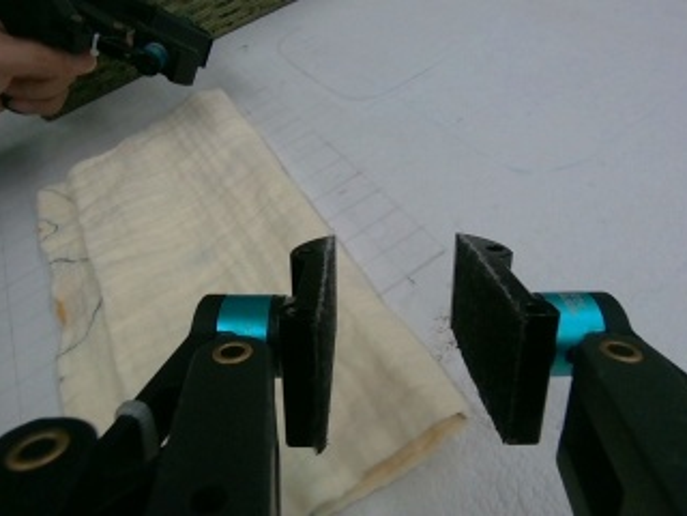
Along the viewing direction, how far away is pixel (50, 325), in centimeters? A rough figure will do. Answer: Depth: 26 centimeters.
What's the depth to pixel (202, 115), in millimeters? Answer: Roughly 358 millimeters from the viewpoint.
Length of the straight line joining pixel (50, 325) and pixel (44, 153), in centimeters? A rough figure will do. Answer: Somewhere around 19 centimeters.
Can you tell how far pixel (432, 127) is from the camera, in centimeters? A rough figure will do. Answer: 29 centimeters.
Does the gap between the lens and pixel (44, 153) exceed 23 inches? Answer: No
